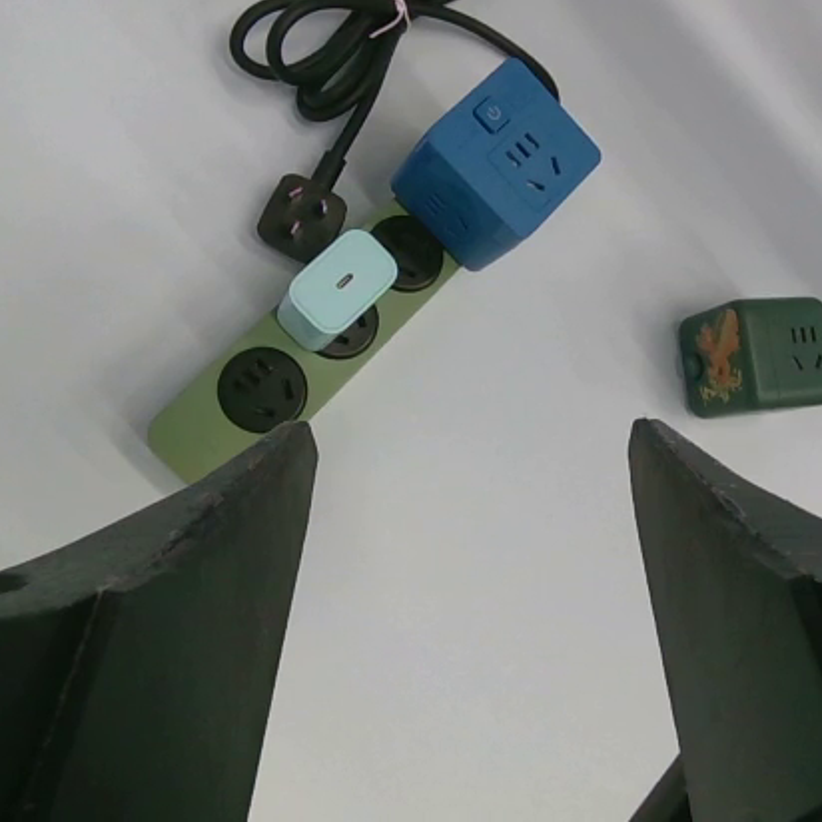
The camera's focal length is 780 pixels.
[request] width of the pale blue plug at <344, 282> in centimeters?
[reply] 2.8 cm wide.
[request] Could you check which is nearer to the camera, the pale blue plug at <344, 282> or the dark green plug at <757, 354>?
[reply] That's the pale blue plug.
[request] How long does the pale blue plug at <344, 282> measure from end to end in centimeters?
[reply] Roughly 5.5 cm.
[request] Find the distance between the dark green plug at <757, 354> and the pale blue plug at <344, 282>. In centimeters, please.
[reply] Approximately 20.8 cm.
